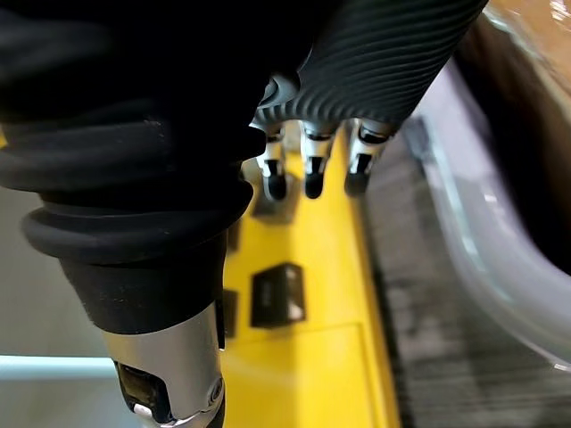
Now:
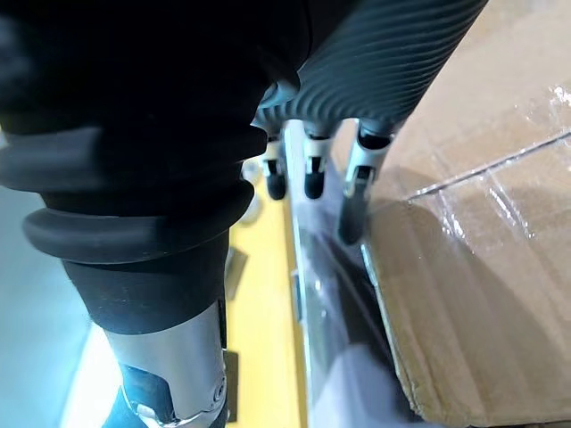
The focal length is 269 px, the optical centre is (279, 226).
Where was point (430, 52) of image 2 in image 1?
on the gripper
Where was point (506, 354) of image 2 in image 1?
out of view
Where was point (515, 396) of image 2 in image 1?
out of view
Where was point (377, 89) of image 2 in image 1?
on the gripper
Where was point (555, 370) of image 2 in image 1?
out of view
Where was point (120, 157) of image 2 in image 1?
on the gripper
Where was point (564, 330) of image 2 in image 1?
out of view
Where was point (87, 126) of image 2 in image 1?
on the gripper
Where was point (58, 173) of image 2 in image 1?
on the gripper
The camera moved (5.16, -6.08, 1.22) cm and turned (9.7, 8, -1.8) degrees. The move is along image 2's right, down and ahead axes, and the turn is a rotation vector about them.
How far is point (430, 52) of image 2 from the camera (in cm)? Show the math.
Match in image 1: it moves with the camera, so can't triangulate
Estimated depth ≈ 6.0 cm
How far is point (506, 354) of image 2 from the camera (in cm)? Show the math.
Match in image 1: out of view, so can't triangulate
Estimated depth ≈ 8.7 cm
